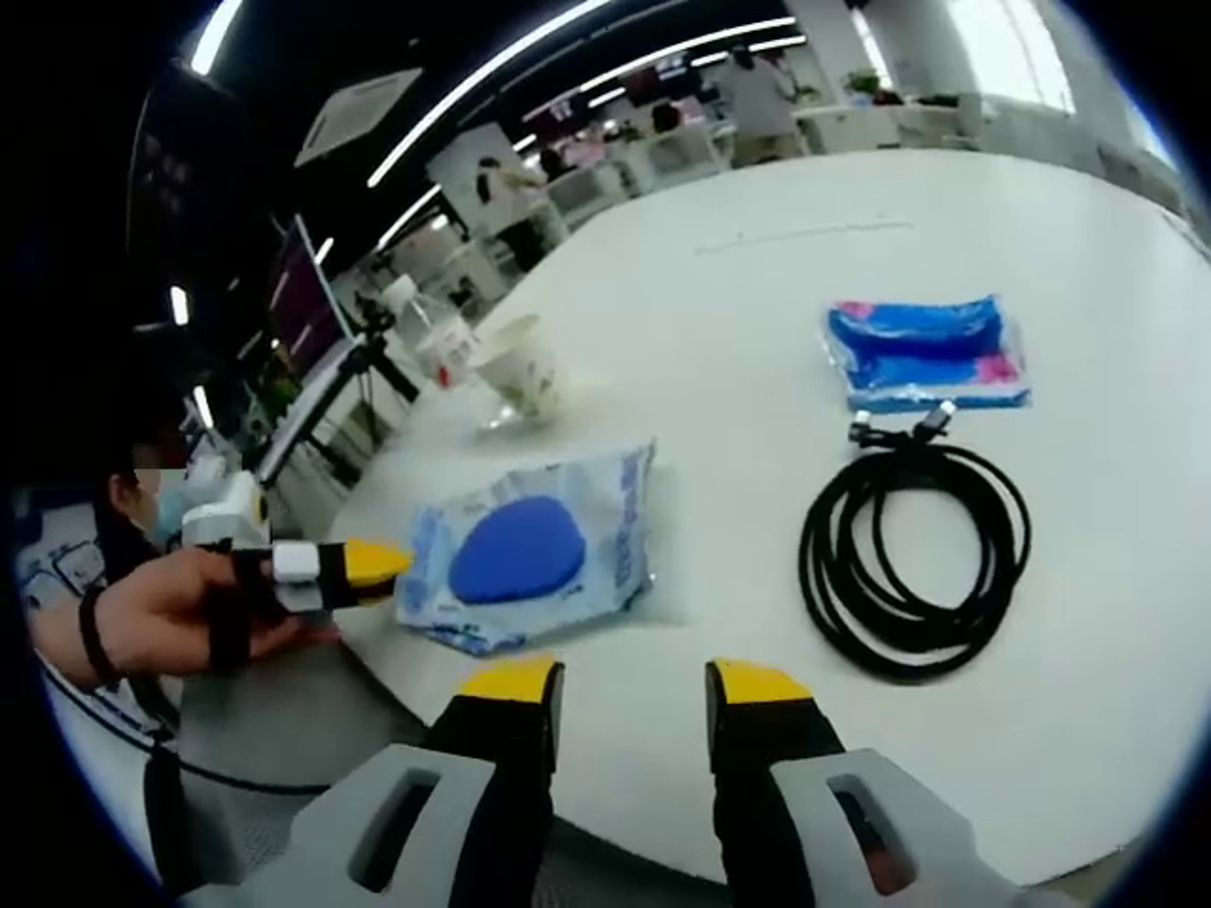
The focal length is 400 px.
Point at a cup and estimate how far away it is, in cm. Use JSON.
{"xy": [515, 364], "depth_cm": 29.5}
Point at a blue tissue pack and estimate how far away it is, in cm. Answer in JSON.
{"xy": [905, 358], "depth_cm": 20.0}
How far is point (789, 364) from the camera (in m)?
0.259
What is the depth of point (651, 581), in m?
0.200
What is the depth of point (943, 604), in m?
0.125
